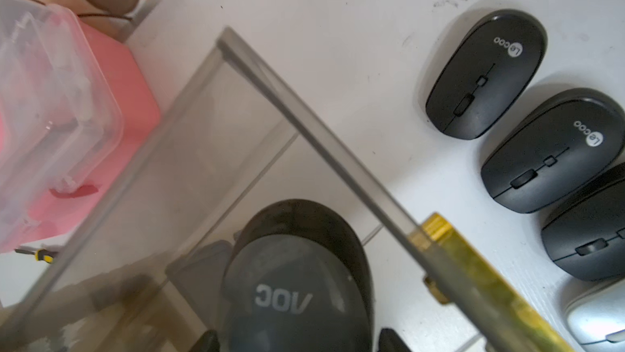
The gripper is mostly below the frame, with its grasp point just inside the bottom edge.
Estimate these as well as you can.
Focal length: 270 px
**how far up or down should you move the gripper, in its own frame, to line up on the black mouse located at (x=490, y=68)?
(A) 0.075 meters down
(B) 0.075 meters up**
B

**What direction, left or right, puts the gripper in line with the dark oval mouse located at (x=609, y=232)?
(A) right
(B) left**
A

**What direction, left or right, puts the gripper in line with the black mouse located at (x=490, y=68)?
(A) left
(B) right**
B

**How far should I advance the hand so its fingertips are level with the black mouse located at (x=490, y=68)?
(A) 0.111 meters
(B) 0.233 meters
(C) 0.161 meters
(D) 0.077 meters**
C

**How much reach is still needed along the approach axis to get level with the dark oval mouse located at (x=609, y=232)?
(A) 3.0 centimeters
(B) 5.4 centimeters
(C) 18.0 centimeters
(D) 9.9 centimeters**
D

